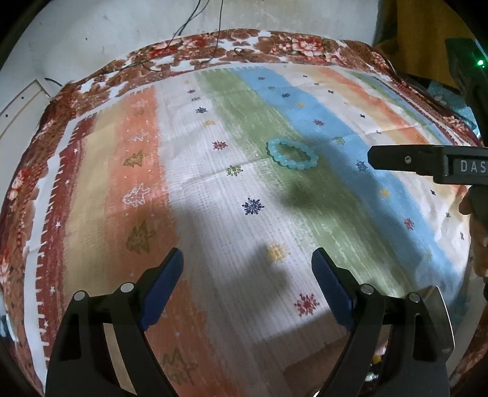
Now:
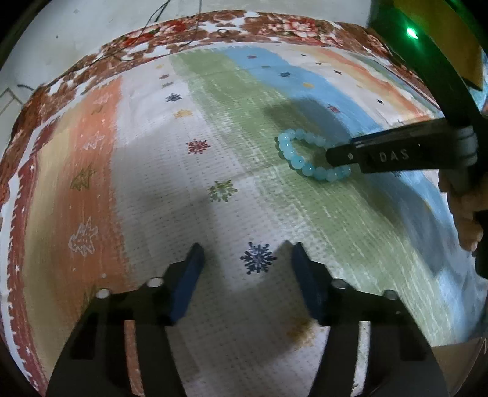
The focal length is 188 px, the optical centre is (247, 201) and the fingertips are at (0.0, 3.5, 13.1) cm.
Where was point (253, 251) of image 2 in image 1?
[250, 202]
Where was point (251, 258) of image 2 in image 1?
[249, 206]
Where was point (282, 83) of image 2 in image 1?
[281, 103]
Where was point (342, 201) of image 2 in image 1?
[309, 180]
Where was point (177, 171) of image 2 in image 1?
[207, 159]
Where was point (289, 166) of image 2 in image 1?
[273, 159]
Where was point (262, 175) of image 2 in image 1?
[258, 163]
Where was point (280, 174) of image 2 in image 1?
[270, 163]
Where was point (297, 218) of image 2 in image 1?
[278, 187]
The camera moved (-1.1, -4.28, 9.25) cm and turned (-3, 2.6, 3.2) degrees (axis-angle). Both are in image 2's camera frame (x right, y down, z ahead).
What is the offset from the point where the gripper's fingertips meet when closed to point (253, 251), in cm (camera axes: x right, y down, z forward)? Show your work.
Match in image 1: (250, 202)
Lens distortion: small
With the camera's turn undone = (250, 202) rotated by (3, -2.6, -3.2) degrees = (241, 192)
Parallax in y = 192 - 251 = -59 px
Pixels from centre = 192 - 201 = -9 px
Depth = (focal length * move down - pixels from centre * move ahead) / parallax = (188 * (-4.28) - (-9) * 9.25) / (-59) = (-804.64 - (-83.25)) / (-59) = -721.39 / (-59) = 12.2 cm
Right of the camera = (x - centre x) * depth / focal length = (253 - 247) * 12.2 / 188 = 0.4 cm
Down from the camera = (y - centre y) * depth / focal length = (251 - 201) * 12.2 / 188 = 3.2 cm
From the fingertips = (right, down, depth) - fingertips = (0.4, 3.2, 12.2) - (0.0, 3.5, 13.1) = (0.4, -0.3, -0.9) cm
Is that point where the fingertips would close? yes
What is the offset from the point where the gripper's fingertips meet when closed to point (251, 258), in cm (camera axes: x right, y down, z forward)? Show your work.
Match in image 1: (249, 206)
Lens distortion: small
With the camera's turn undone = (249, 206) rotated by (3, -2.6, -3.2) degrees = (240, 196)
Parallax in y = 196 - 258 = -62 px
Pixels from centre = 196 - 201 = -5 px
Depth = (focal length * move down - pixels from centre * move ahead) / parallax = (188 * (-4.28) - (-5) * 9.25) / (-62) = (-804.64 - (-46.25)) / (-62) = -758.39 / (-62) = 12.2 cm
Right of the camera = (x - centre x) * depth / focal length = (251 - 247) * 12.2 / 188 = 0.3 cm
Down from the camera = (y - centre y) * depth / focal length = (258 - 201) * 12.2 / 188 = 3.7 cm
From the fingertips = (right, down, depth) - fingertips = (0.3, 3.7, 12.2) - (0.0, 3.5, 13.1) = (0.3, 0.2, -0.9) cm
Is that point where the fingertips would close? yes
